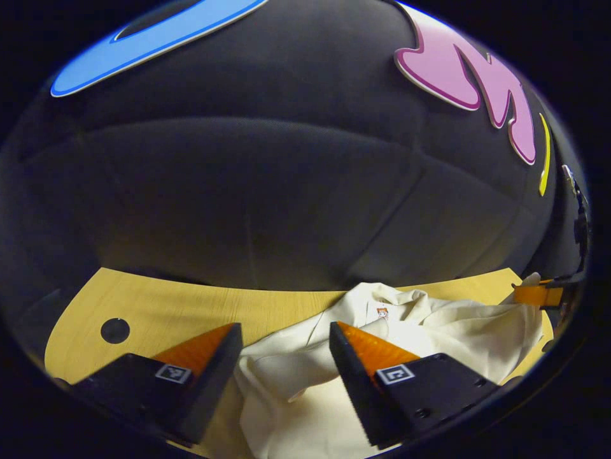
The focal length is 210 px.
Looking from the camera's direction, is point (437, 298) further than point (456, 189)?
Yes

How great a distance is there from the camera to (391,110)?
139mm

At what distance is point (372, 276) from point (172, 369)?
268mm

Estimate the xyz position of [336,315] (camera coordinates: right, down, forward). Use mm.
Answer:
(46, 138, 265)

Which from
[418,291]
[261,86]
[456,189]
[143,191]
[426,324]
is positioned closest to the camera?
[261,86]

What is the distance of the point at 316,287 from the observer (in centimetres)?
28.1

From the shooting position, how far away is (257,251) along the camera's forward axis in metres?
0.220

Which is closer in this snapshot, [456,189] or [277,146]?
[277,146]

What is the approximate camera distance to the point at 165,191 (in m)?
0.161

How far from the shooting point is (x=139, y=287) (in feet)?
0.807

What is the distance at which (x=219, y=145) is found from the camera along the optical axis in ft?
0.476

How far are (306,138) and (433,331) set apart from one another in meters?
0.346

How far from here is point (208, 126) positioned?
133mm

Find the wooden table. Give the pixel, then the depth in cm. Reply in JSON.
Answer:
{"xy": [179, 306], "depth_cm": 24.3}

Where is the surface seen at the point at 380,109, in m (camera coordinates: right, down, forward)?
(0.067, -0.117, 0.139)

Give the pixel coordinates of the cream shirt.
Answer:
(389,331)

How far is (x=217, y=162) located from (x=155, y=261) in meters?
0.185

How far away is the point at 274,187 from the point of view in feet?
0.575
